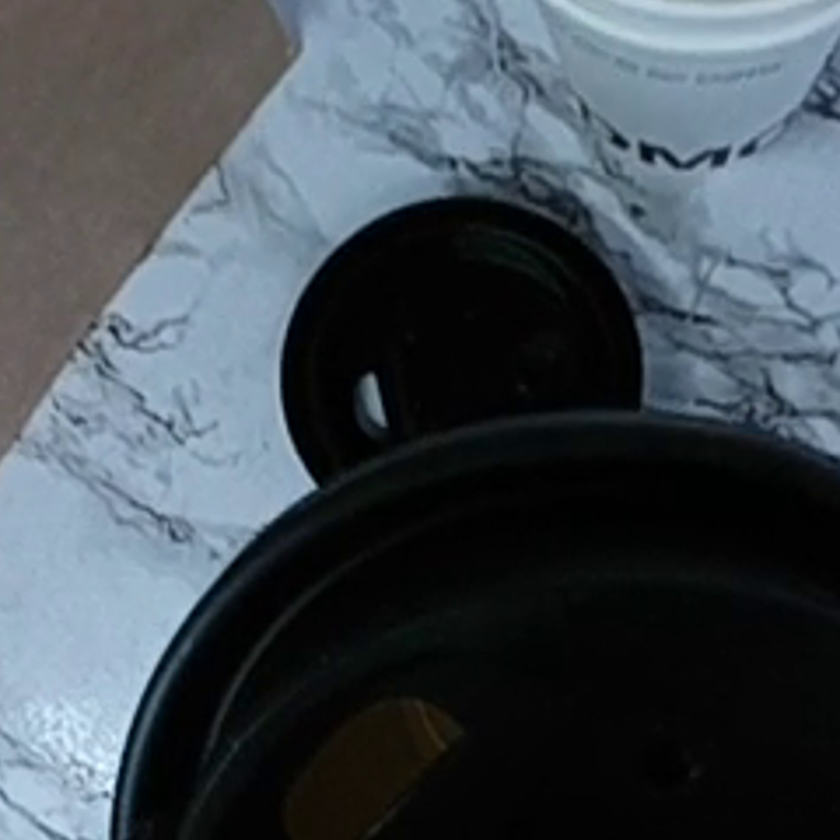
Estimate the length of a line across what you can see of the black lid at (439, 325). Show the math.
Physical size ≈ 8.6 cm
Opposite edges: (286, 362), (616, 283)
Size in the image = √((616 − 286)² + (362 − 283)²) = 339 px
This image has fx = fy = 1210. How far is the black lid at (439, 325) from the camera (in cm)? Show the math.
Depth = focal length × physical size / size in the image = 1210 × 8.6 / 339 = 30.7 cm
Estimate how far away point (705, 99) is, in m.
0.256
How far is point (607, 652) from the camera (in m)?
0.087
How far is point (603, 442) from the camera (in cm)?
9.7
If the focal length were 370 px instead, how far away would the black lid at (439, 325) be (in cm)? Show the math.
Depth = focal length × physical size / size in the image = 370 × 8.6 / 339 = 9.4 cm
